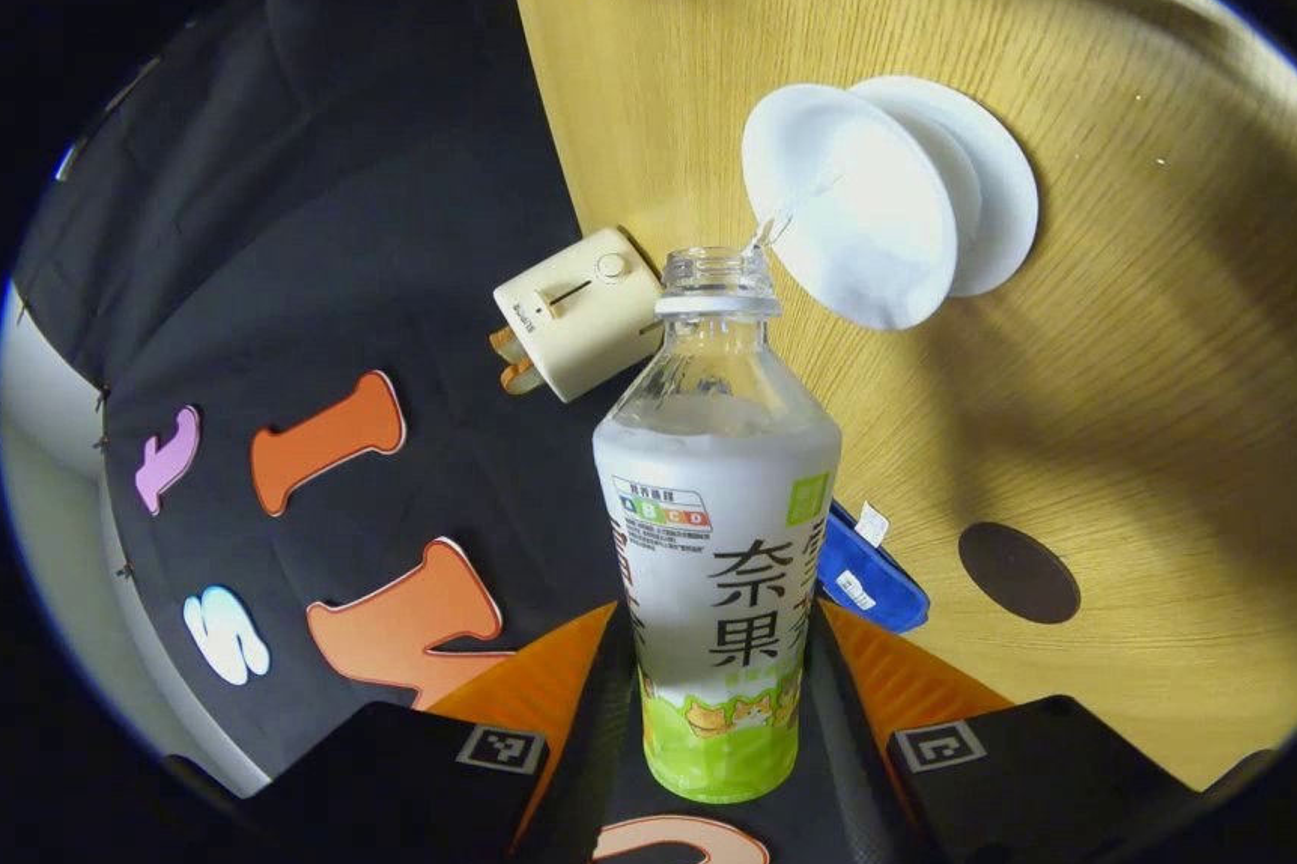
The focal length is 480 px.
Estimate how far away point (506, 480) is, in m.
0.62
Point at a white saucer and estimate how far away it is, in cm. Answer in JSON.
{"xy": [996, 241], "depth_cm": 15.6}
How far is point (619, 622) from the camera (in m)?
0.13
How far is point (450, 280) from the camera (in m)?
0.75
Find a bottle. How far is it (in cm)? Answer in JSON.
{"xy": [716, 437], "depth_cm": 9.2}
